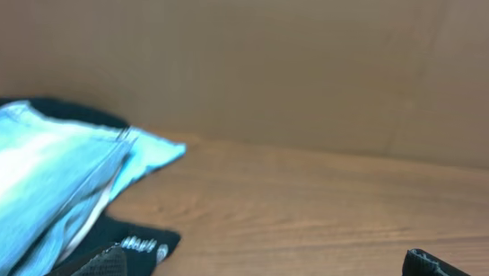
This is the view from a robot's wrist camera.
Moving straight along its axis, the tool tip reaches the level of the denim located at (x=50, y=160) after twenty-four centimetres.
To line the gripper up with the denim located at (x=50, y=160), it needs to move twenty-six centimetres left.
